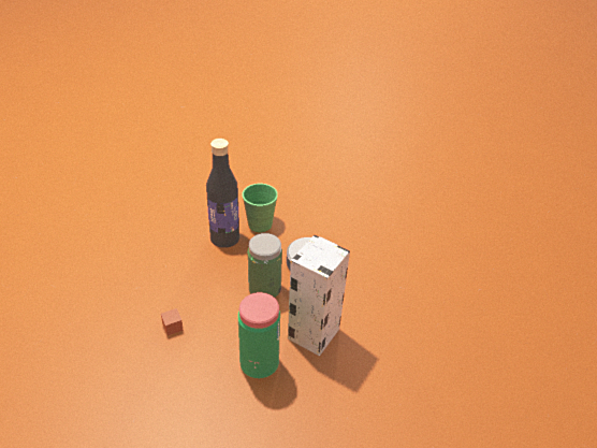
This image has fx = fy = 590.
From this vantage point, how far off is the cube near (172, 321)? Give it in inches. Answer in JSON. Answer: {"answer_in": 39.7}
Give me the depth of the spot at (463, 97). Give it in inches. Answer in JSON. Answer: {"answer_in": 66.6}
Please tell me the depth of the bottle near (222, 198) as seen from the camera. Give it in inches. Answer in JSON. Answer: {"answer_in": 43.4}
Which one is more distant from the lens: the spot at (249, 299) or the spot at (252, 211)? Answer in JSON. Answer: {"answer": "spot at (252, 211)"}
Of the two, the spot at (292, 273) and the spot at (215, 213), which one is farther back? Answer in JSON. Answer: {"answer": "spot at (215, 213)"}
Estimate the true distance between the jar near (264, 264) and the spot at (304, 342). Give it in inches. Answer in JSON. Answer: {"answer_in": 5.8}
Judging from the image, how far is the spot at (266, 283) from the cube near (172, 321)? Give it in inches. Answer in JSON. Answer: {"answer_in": 6.9}
